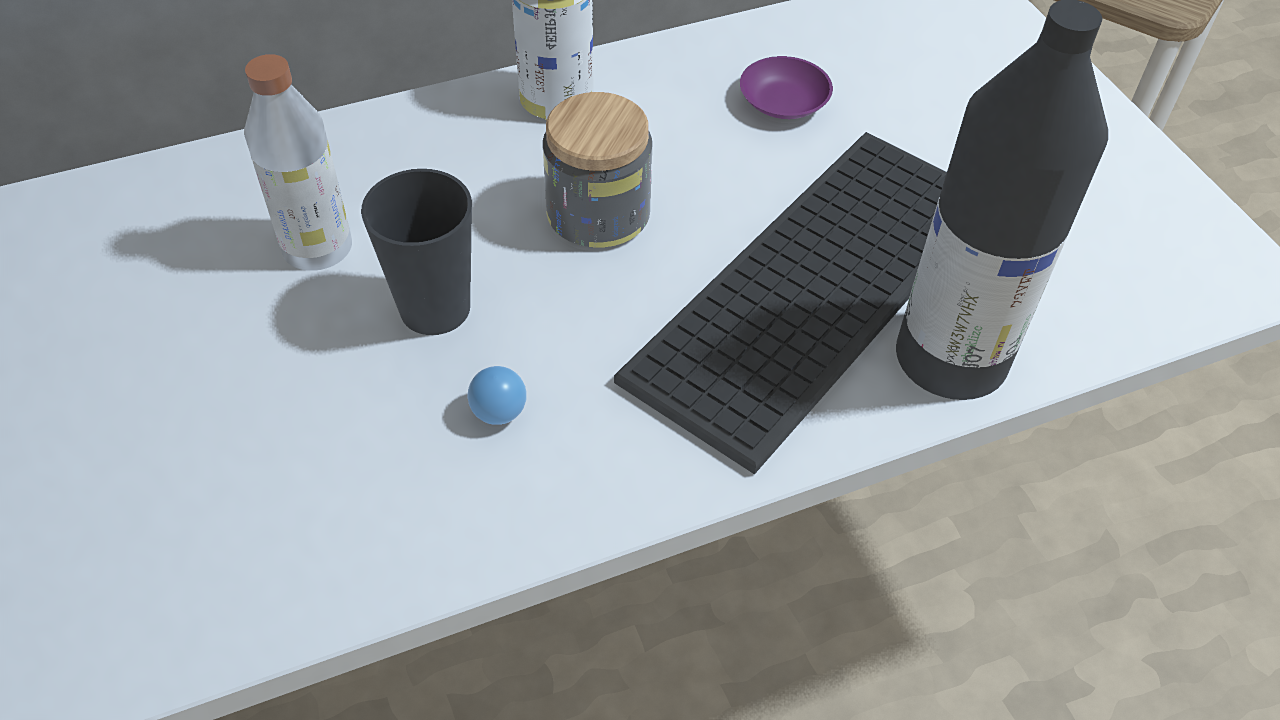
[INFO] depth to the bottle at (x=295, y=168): 87 centimetres.
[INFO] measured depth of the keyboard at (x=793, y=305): 92 centimetres.
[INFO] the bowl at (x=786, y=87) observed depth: 111 centimetres.
